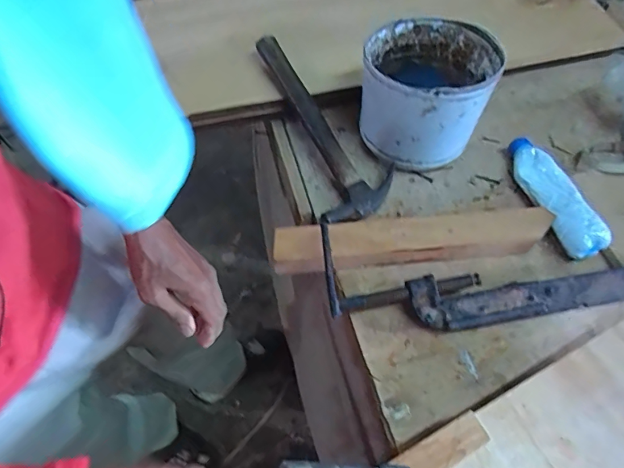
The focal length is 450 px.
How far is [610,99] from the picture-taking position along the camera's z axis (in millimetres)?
693

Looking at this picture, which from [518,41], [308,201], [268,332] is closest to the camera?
[308,201]

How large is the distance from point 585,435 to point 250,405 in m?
0.98

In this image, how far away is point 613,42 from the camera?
30.63 inches

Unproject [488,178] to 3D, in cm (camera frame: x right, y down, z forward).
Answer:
(25.6, -8.0, 65.3)

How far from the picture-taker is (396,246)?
0.55m

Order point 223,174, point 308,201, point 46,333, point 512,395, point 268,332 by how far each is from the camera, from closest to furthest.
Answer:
point 512,395 → point 46,333 → point 308,201 → point 268,332 → point 223,174

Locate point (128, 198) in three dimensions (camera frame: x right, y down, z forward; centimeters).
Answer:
(-8.2, -1.6, 19.9)

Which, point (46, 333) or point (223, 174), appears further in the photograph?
point (223, 174)

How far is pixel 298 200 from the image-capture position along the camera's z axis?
641mm

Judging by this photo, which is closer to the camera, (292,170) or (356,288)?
(356,288)

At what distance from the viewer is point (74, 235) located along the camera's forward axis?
55.5cm

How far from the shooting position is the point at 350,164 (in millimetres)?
639

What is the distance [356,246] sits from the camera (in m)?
0.54

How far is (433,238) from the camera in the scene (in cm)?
54.7

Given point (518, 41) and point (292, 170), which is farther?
point (518, 41)

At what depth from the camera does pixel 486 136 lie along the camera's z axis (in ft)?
2.29

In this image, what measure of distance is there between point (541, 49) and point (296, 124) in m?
0.50

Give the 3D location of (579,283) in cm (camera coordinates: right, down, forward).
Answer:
(31.6, 5.9, 53.1)

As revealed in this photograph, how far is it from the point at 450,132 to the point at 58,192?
51.1 cm

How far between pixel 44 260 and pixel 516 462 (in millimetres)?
539

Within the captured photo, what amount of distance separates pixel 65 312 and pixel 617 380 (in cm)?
61.3

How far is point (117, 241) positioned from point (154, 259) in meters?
0.18
